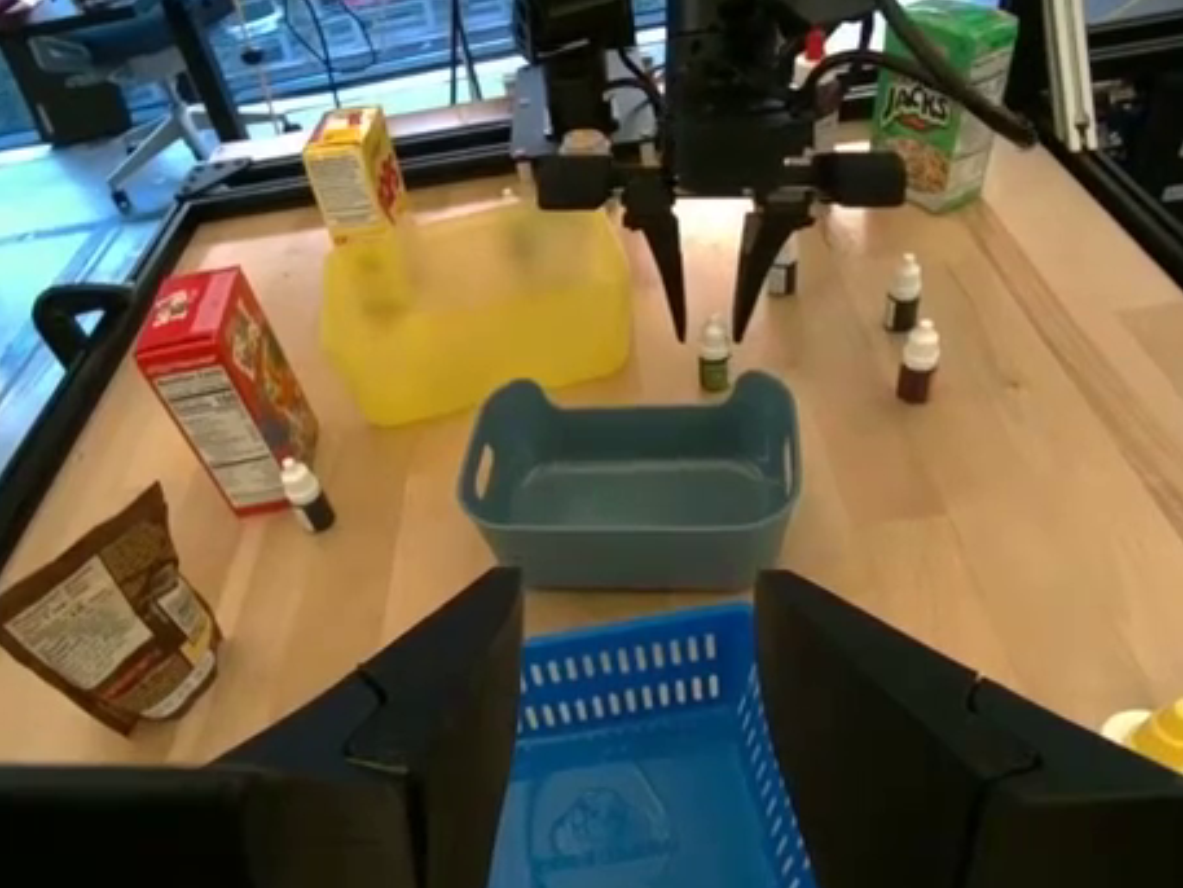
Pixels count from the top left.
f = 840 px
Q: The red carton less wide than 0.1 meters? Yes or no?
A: yes
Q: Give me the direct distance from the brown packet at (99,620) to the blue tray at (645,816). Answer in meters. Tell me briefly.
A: approx 0.241 meters
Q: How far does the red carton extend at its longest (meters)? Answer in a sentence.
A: I'd put the red carton at 0.136 meters.
